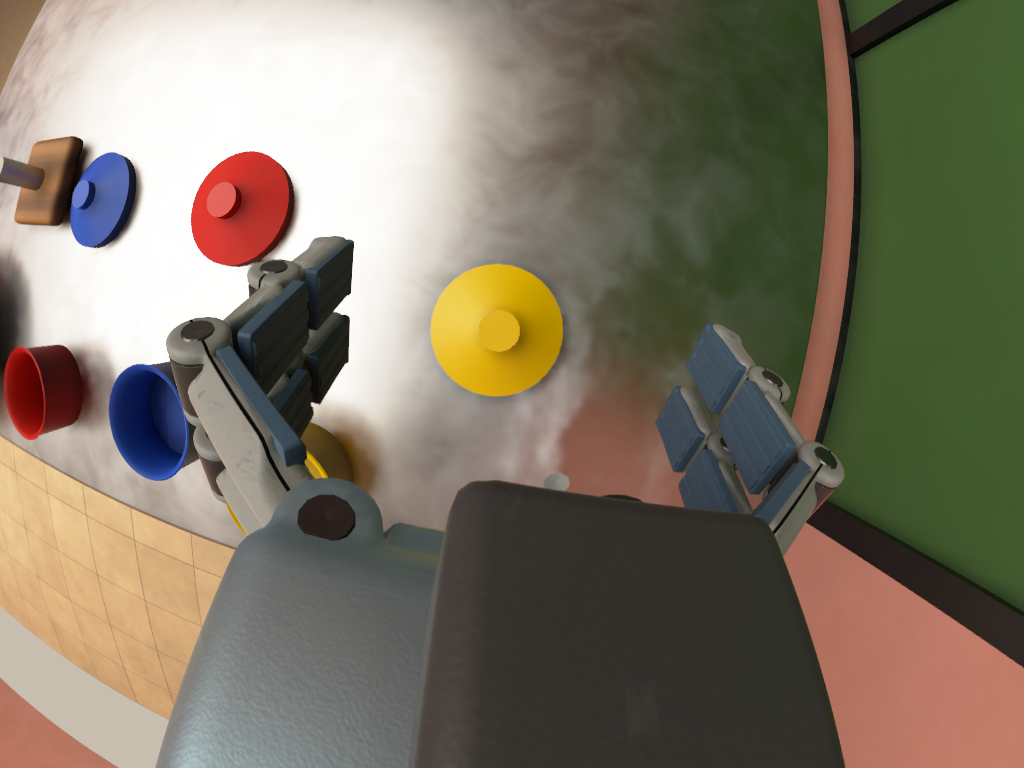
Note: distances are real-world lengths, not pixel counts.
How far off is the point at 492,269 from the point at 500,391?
90mm

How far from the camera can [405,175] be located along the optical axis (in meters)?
0.31

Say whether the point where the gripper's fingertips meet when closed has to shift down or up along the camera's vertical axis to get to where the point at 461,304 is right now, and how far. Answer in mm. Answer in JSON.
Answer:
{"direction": "up", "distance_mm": 41}

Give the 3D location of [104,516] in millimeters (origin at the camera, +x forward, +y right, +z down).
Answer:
(1136, -1593, 518)

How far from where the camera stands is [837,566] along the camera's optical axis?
32.5 cm

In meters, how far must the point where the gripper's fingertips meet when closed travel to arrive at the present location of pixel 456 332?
0.17

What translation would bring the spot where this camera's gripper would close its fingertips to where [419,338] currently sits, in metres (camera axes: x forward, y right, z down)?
(0.179, -0.074, -0.019)

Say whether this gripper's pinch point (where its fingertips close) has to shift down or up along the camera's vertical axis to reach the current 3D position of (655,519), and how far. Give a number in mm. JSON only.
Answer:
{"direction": "down", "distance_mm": 27}

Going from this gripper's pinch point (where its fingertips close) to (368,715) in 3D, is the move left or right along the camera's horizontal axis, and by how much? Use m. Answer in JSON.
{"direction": "left", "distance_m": 0.017}

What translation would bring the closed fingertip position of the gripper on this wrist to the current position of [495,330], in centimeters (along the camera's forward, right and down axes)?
(14.5, -1.5, -2.1)

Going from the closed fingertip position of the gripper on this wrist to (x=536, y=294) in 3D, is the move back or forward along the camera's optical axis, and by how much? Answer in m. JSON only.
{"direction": "forward", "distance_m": 0.166}

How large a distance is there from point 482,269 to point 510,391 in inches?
3.63

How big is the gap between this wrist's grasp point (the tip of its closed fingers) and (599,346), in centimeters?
20.3

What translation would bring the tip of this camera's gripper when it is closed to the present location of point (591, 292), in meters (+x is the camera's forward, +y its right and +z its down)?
(0.185, 0.058, -0.056)

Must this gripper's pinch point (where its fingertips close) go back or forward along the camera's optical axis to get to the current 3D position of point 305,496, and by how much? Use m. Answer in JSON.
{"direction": "back", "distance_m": 0.096}

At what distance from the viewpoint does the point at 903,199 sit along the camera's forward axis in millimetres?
307

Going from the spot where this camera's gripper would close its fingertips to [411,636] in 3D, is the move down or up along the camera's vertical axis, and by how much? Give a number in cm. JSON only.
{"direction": "down", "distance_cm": 4.2}

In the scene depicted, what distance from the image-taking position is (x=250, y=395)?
0.07 meters

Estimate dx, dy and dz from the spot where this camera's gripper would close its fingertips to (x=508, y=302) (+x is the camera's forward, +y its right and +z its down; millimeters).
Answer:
(157, -6, -42)

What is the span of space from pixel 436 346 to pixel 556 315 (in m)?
0.09
